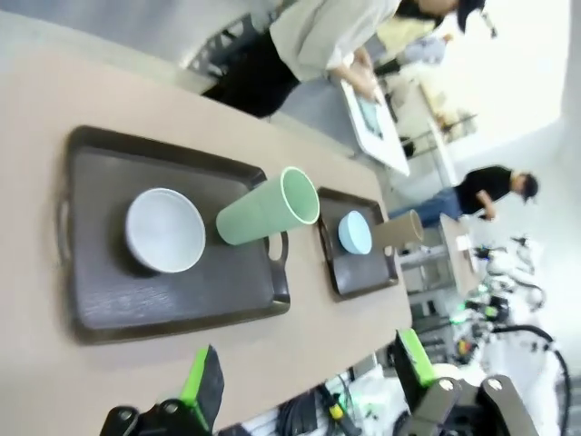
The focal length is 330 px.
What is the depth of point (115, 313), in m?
0.39
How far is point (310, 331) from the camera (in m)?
0.74
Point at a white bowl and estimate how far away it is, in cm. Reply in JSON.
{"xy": [164, 224], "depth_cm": 46.8}
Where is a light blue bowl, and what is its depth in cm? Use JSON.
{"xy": [354, 227], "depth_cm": 87.6}
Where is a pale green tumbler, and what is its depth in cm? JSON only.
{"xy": [283, 204], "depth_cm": 46.6}
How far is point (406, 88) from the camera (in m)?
4.92
